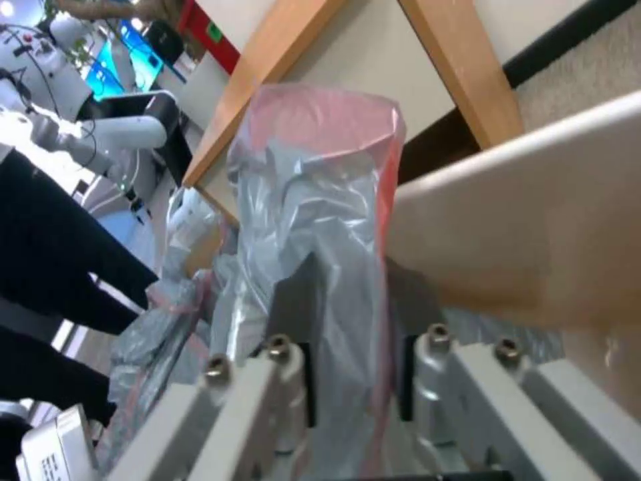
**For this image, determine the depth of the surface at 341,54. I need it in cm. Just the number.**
36.8

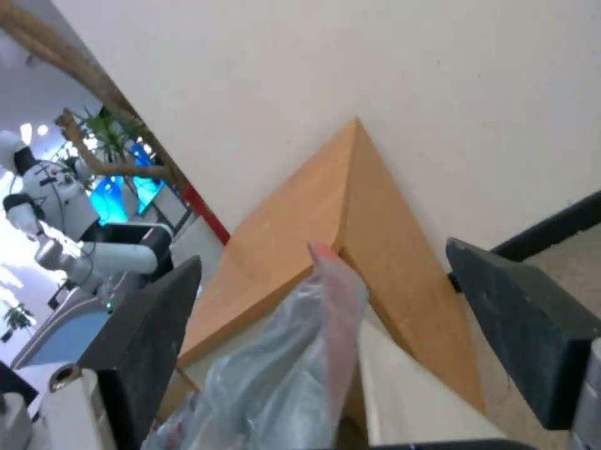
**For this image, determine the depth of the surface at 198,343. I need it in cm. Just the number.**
50.7

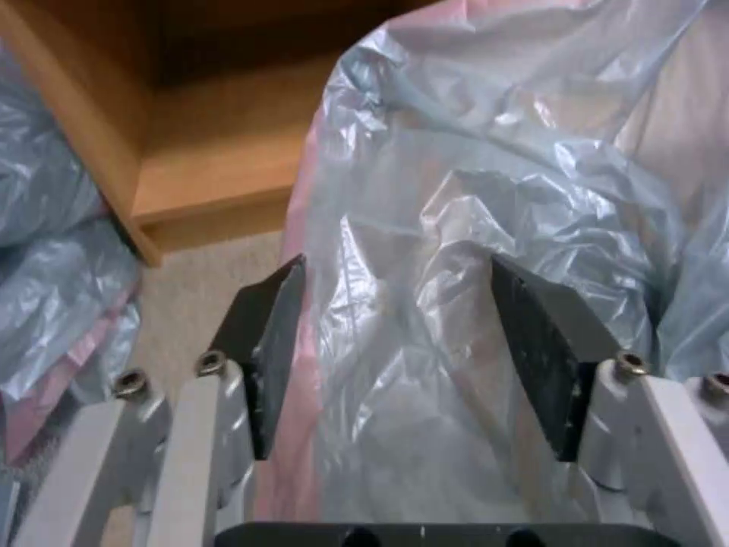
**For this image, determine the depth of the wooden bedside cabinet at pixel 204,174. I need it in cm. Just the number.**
45.8

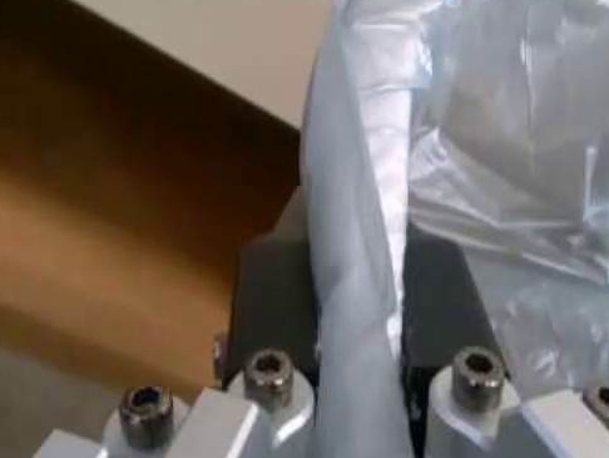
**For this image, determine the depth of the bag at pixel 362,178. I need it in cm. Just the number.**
11.5

